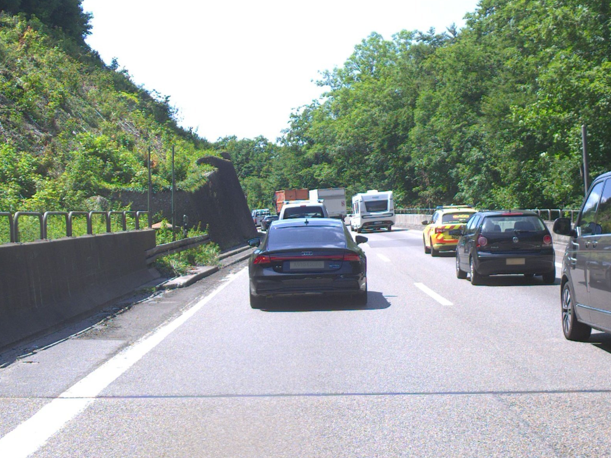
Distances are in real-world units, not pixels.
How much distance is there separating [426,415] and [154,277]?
17530 mm

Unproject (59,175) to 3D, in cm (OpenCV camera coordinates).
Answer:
(-824, -177, 4492)

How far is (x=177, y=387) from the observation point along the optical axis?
463 inches

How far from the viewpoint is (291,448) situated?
350 inches

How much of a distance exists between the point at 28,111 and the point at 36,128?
1288 mm

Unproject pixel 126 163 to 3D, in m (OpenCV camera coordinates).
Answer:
(-6.48, -2.36, 48.53)

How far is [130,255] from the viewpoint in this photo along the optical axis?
2501cm

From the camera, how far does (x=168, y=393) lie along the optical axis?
11.5 meters

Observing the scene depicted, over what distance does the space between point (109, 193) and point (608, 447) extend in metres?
37.7

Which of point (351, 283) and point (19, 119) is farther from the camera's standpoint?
point (19, 119)

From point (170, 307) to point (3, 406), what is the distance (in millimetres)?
11716

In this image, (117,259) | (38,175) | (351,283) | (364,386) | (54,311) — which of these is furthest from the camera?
(38,175)

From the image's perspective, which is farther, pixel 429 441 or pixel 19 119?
pixel 19 119

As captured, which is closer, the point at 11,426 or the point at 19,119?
the point at 11,426

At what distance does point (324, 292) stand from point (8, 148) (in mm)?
27042

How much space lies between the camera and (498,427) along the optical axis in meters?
9.41

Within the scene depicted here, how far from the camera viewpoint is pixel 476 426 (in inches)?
379

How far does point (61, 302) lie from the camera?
1849 cm

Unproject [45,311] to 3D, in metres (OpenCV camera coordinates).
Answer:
(-3.35, 1.06, 17.25)

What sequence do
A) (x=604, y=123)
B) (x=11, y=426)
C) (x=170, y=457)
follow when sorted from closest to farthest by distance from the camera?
(x=170, y=457) → (x=11, y=426) → (x=604, y=123)

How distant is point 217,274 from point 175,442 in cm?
2385

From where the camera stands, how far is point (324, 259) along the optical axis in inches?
794

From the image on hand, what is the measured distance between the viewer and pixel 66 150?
1887 inches
